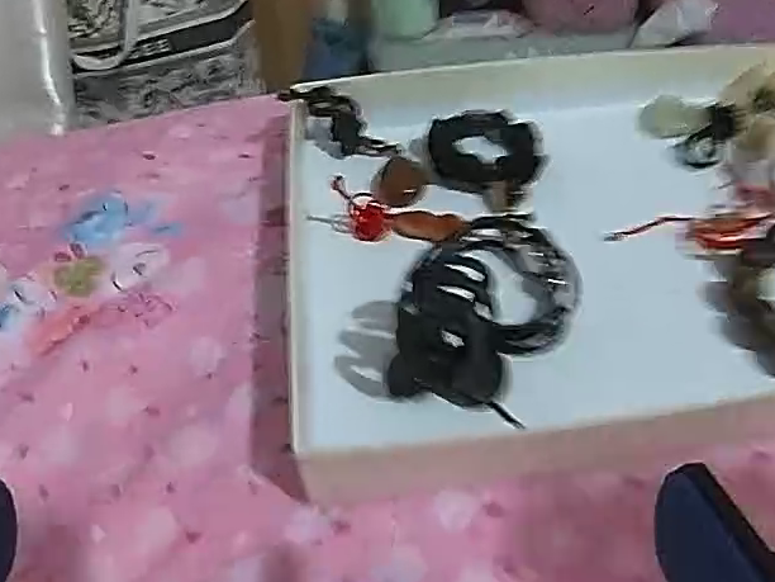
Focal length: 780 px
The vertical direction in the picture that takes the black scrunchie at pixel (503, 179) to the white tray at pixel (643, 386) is down.
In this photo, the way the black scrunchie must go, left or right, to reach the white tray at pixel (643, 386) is right.
